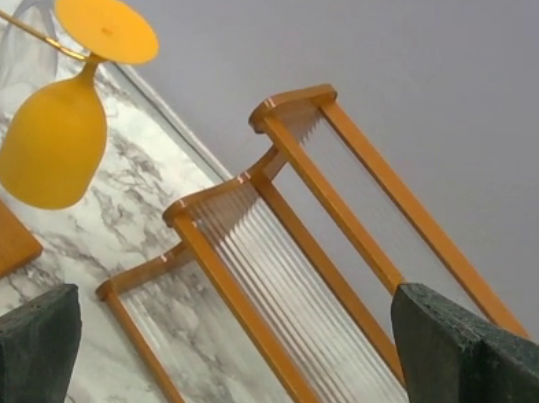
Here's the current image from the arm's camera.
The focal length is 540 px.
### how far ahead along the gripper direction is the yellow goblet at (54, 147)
The forward distance from the fingertips along the approach axis to the yellow goblet is 24 cm.

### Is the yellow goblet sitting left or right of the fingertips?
Compared with the jaws, the yellow goblet is off to the left.

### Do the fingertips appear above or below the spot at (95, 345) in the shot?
In the shot, the fingertips are above the spot at (95, 345).

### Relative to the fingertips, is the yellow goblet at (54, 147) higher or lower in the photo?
In the photo, the yellow goblet at (54, 147) appears higher than the fingertips.

